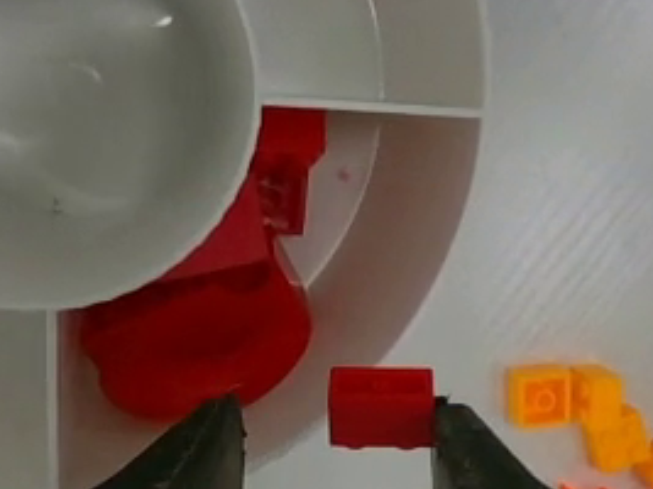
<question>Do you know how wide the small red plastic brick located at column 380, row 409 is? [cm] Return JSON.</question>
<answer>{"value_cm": 1.5}</answer>
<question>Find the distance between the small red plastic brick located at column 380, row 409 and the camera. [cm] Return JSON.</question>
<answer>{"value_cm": 14.3}</answer>
